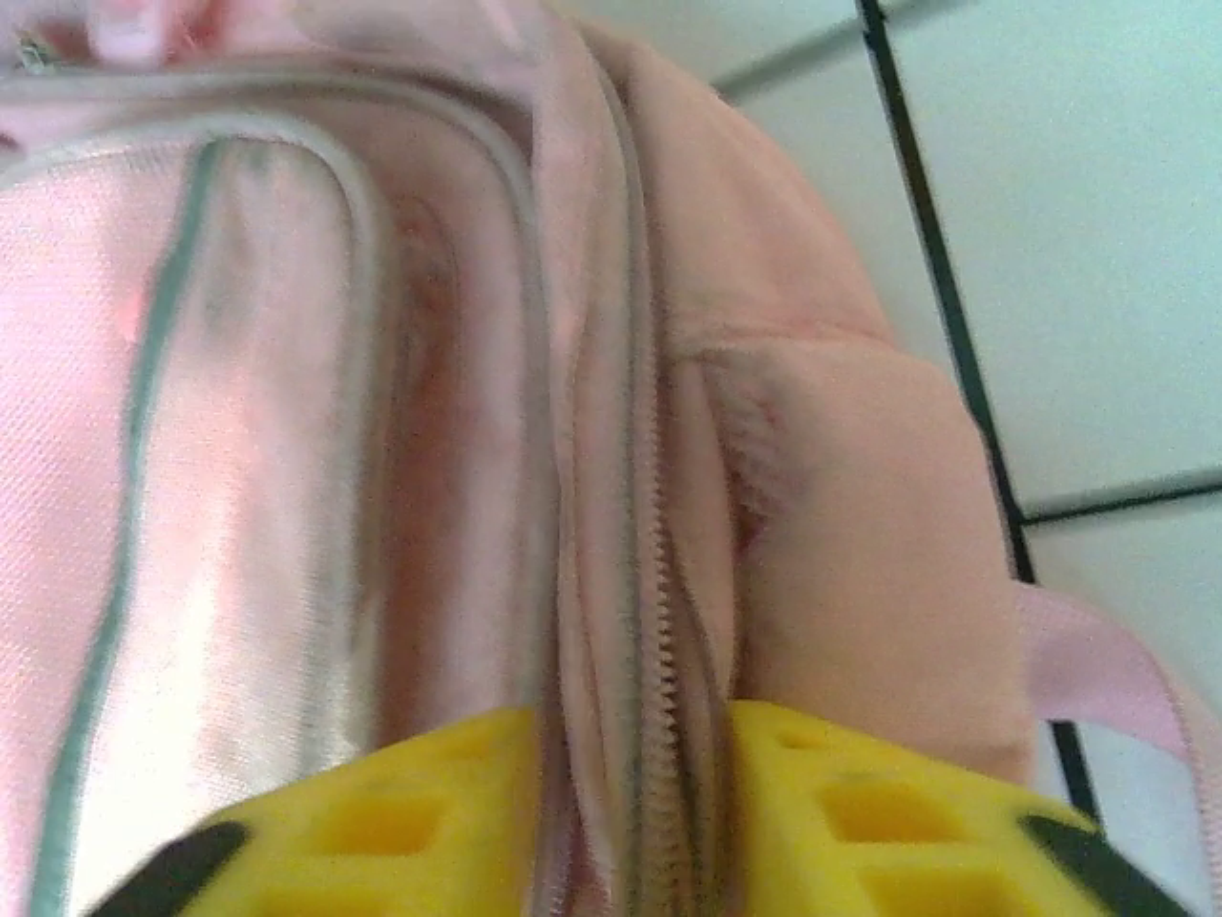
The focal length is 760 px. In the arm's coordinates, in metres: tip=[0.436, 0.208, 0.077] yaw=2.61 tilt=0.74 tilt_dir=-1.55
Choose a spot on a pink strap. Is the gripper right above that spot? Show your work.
Pink strap: pixel (1093, 669)
Spot straight below the gripper: (627, 745)
Gap right in the picture ~ 0.056 m
Gap up in the picture ~ 0.004 m
Picture right, in the arm's axes = (cos(yaw), sin(yaw)) = (cos(2.61), sin(2.61)) = (-0.862, 0.507)
Picture up, in the arm's axes = (-sin(yaw), cos(yaw)) = (-0.507, -0.862)
Move = gap right * picture right + gap up * picture up = 0.056 * (-0.862, 0.507) + 0.004 * (-0.507, -0.862) = (-0.050, 0.025) m
New position = tip + move = (0.436, 0.208) + (-0.050, 0.025) = (0.386, 0.233) m
Length of the move = sqrt((-0.050)**2 + 0.025**2) = 0.056 m
Lined up (within 0.02 m)? 0.056 >= 0.02, so no
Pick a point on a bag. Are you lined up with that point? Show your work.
Bag: pixel (451, 377)
Spot straight below the gripper: (627, 745)
Gap right in the picture ~ -0.033 m
Gap up in the picture ~ 0.052 m
Picture right, in the arm's axes = (cos(yaw), sin(yaw)) = (cos(2.61), sin(2.61)) = (-0.862, 0.507)
Picture up, in the arm's axes = (-sin(yaw), cos(yaw)) = (-0.507, -0.862)
Move = gap right * picture right + gap up * picture up = -0.033 * (-0.862, 0.507) + 0.052 * (-0.507, -0.862) = (0.002, -0.062) m
New position = tip + move = (0.436, 0.208) + (0.002, -0.062) = (0.438, 0.146) m
Length of the move = sqrt(0.002**2 + (-0.062)**2) = 0.062 m
Lined up (within 0.02 m)? 0.062 >= 0.02, so no
